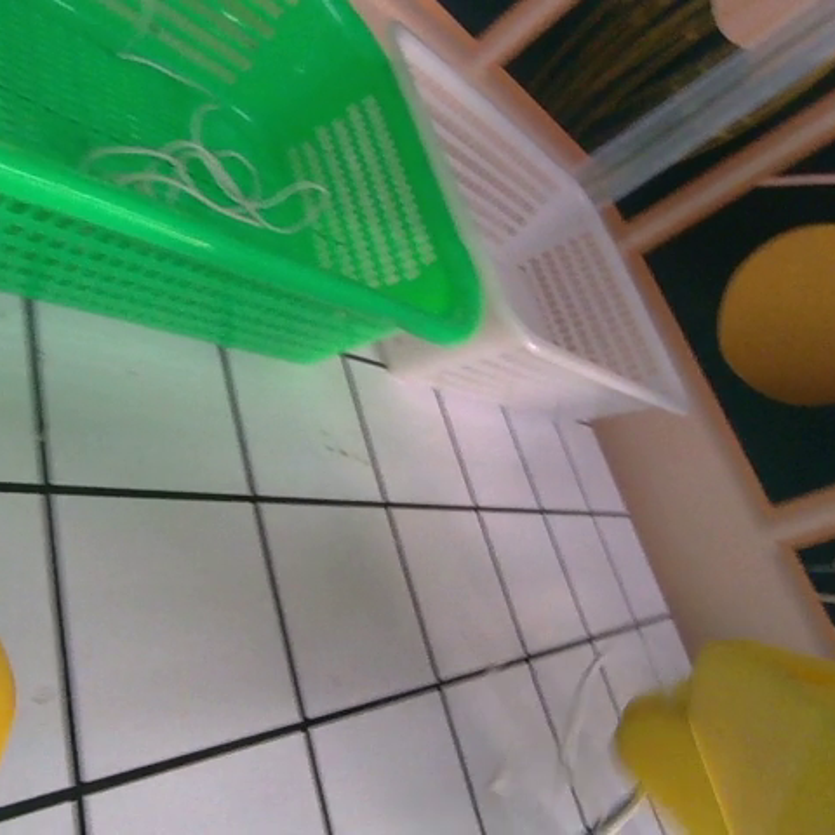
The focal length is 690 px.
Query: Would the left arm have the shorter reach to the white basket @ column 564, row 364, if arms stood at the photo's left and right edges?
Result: no
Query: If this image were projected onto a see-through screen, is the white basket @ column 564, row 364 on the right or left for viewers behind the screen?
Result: left
